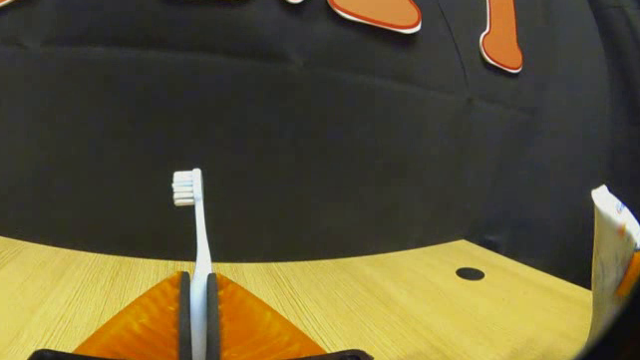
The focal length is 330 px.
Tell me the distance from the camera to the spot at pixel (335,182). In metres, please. Roughly 0.469 meters.
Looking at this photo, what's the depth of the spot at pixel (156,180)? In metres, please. Roughly 0.369 meters.
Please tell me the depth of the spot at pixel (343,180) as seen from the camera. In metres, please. Roughly 0.472 meters.
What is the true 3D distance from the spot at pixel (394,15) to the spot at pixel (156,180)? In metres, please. Roughly 0.433 meters.
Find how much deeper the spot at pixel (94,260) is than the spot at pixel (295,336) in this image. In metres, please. Roughly 0.265 meters.
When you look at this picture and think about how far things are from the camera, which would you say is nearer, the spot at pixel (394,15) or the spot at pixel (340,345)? The spot at pixel (340,345).
